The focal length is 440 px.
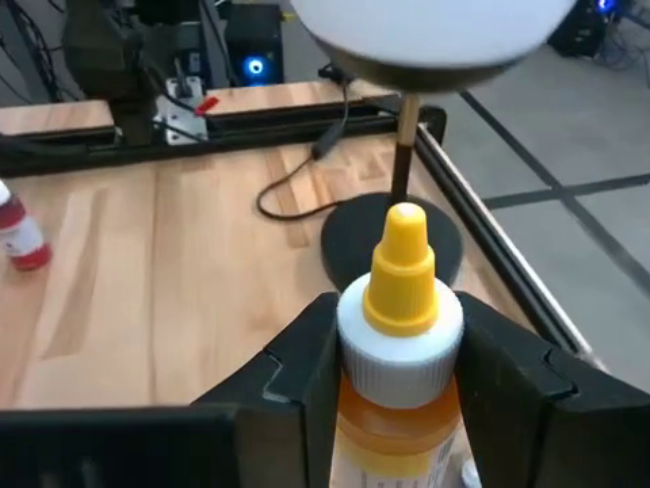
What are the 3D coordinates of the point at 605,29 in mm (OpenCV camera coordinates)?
(1942, -1485, 2850)

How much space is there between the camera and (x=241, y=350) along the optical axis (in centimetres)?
40.2

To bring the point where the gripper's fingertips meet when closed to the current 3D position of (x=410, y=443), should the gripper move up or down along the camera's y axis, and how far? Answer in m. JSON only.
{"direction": "down", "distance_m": 0.025}

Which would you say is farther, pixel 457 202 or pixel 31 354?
pixel 457 202

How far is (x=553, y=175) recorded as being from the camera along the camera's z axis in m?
1.987

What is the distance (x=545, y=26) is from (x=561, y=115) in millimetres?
2541

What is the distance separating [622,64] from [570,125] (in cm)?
109.9

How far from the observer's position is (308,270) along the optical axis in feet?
1.539

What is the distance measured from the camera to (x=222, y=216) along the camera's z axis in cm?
52.9

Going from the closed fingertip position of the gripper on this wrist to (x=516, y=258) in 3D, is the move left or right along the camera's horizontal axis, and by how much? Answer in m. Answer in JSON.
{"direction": "right", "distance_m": 0.186}

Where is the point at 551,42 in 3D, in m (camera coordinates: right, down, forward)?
(1.652, -1.466, 3.044)

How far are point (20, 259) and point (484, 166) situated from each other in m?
1.945

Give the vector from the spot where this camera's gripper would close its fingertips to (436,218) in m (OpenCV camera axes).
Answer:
(0.105, -0.046, 0.375)

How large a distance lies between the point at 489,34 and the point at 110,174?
0.510 m

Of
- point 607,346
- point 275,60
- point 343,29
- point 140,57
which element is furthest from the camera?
point 275,60

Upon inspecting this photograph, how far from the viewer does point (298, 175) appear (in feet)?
1.916

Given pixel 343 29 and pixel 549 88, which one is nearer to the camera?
pixel 343 29

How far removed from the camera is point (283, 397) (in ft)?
0.201

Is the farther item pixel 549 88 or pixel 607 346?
pixel 549 88

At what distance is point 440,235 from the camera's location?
465 mm

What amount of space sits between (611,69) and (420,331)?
11.703 ft

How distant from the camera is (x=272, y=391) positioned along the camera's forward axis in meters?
0.063

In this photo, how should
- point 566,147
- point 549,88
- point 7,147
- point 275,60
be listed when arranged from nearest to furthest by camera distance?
point 7,147, point 275,60, point 566,147, point 549,88

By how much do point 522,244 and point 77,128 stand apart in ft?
5.063

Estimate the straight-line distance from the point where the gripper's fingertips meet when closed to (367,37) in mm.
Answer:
192

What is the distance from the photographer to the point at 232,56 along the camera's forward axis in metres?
1.852

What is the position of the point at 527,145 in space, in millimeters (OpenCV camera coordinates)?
(1037, -502, 2163)
